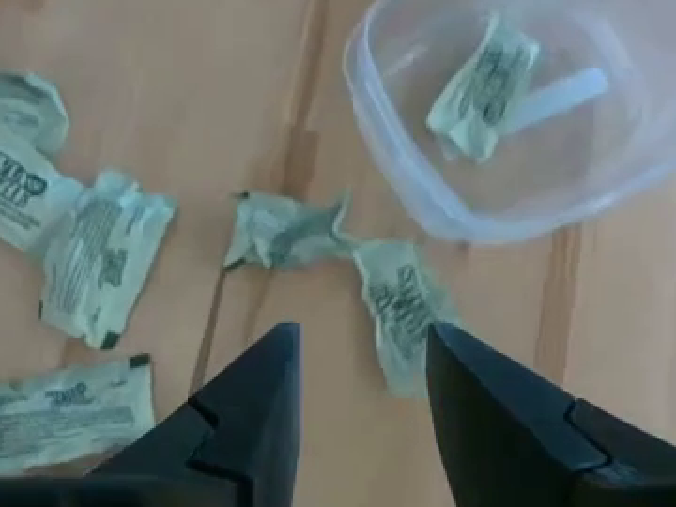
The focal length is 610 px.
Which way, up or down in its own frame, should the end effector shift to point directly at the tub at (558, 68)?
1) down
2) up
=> 2
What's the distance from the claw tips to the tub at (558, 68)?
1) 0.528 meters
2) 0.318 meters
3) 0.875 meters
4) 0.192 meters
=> 4
